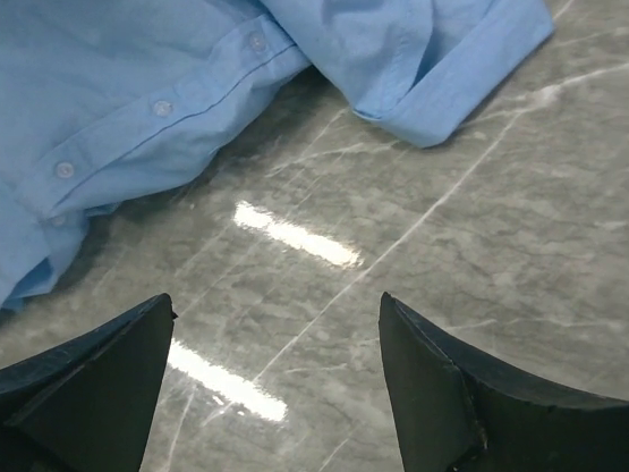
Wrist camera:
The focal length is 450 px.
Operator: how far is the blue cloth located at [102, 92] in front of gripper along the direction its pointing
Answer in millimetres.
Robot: 214 millimetres
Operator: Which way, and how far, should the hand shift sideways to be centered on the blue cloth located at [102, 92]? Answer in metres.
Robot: left 0.133 metres
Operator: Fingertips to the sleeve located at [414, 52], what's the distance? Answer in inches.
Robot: 9.7 inches
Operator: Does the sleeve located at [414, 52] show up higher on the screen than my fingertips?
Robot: yes
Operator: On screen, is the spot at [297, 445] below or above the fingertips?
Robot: below
